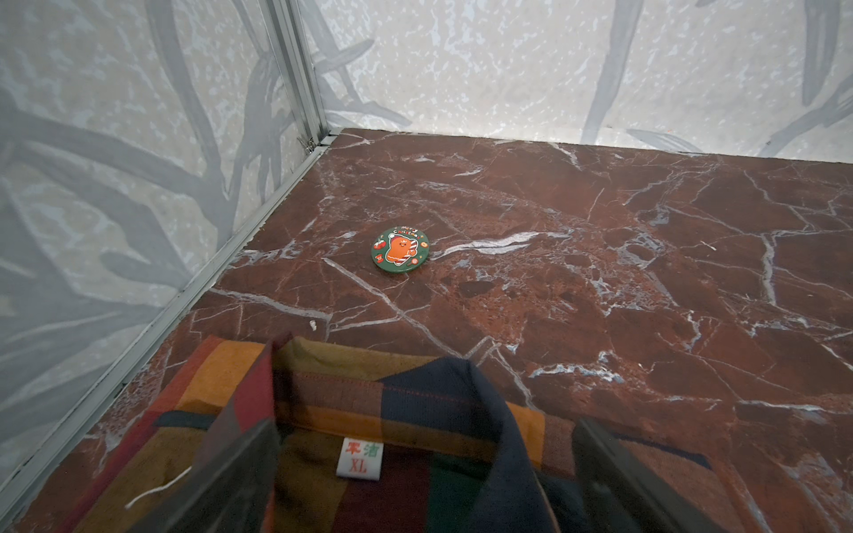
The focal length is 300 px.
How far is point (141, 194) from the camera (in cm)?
25.8
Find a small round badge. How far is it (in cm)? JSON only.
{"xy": [401, 247], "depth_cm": 25.0}
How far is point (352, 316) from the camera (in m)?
0.217
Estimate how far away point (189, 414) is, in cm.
14.6
